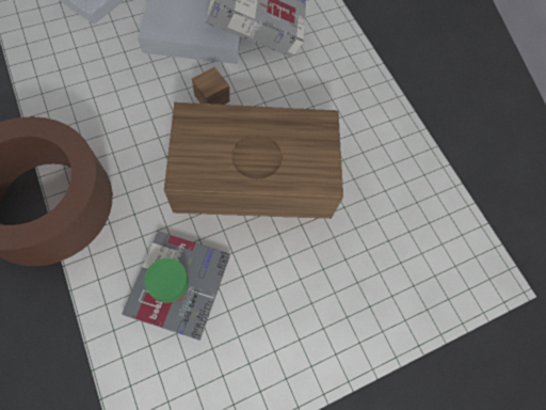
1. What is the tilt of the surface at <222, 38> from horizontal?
0°
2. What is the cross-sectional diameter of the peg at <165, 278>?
3.2 cm
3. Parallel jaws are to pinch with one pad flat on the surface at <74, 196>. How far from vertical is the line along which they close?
0°
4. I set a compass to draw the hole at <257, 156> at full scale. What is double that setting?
4.1 cm
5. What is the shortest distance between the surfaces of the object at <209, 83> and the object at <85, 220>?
11.1 cm
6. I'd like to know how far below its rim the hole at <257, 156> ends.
0.4 cm
